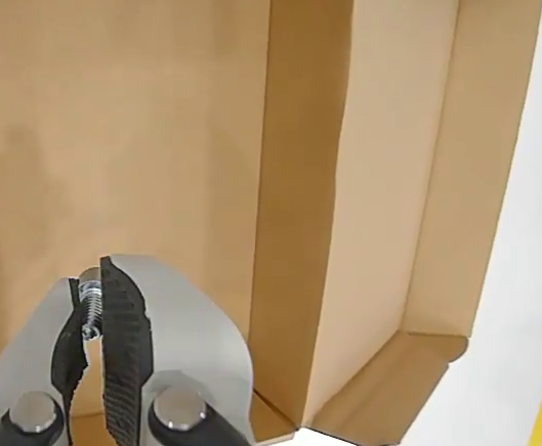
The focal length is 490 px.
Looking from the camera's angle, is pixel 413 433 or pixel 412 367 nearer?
pixel 412 367

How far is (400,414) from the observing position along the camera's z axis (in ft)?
1.257

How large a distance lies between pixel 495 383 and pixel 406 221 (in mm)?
1711

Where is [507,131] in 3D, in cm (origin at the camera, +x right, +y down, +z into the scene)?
(18.8, -7.3, 47.0)

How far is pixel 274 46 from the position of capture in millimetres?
323

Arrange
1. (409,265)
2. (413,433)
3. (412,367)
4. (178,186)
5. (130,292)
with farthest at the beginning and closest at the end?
(413,433), (409,265), (412,367), (178,186), (130,292)

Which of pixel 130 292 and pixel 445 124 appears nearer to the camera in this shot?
pixel 130 292

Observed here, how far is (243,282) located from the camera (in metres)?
0.362

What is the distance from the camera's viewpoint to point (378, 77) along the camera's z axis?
323mm

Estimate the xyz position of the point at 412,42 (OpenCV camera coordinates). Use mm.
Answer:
(88, -116, 367)

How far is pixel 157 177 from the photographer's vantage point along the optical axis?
0.309 meters

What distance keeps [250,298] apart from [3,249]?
17.9 cm

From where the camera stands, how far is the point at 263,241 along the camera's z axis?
35.4 centimetres

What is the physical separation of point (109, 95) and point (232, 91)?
0.257ft

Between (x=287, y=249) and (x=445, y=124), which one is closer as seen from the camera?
(x=287, y=249)

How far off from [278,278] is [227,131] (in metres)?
0.103

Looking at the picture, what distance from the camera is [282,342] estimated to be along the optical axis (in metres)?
0.350

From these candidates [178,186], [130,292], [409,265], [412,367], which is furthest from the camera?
[409,265]

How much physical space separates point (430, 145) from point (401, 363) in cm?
18.5

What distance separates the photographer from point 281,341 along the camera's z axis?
35.0 centimetres

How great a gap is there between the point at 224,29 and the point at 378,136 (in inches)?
4.62

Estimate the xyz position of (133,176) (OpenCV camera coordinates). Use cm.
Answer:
(-8.5, -3.0, 30.1)

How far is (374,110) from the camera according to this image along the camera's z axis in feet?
1.081
